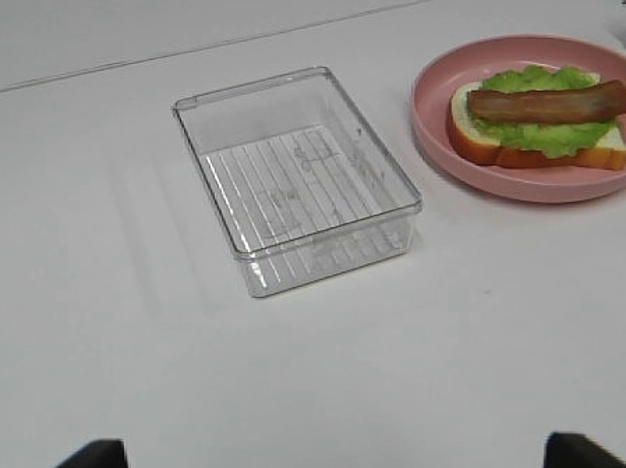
Which side of centre would the sandwich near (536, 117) appear on in a copy of this photo wrongly mirrored left-to-right twice, left or right? Right
On which side should I place a label so it sits over the sandwich, right or left? Right
